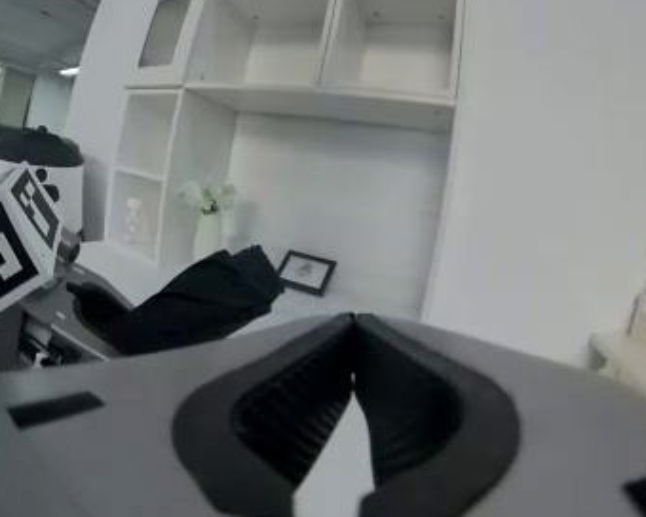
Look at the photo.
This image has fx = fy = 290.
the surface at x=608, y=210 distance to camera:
21.7 inches
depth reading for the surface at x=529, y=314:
27.1 inches
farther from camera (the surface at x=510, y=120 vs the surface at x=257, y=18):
The surface at x=257, y=18
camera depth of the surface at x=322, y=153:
31.2 inches
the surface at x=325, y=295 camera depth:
31.4 inches
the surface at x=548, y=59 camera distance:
19.9 inches
